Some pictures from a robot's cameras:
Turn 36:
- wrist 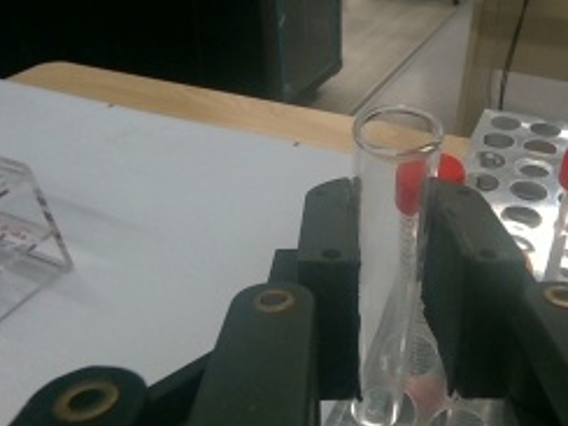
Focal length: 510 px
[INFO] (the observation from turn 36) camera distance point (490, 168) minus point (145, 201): -5 inches
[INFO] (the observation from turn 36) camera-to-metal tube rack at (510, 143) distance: 11 inches
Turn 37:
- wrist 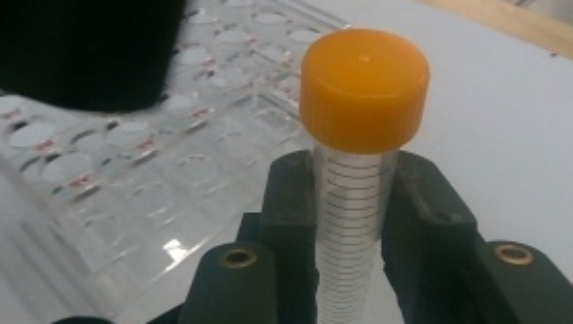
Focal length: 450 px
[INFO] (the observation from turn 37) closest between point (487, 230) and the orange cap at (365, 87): the orange cap at (365, 87)
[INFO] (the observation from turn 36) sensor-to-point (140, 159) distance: 17 inches
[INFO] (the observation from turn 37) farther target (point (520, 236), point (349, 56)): point (520, 236)
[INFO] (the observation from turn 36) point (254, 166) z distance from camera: 16 inches
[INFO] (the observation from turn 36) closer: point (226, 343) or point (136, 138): point (226, 343)
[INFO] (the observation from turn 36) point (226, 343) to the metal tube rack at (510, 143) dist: 10 inches
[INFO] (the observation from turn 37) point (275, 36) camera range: 8 inches
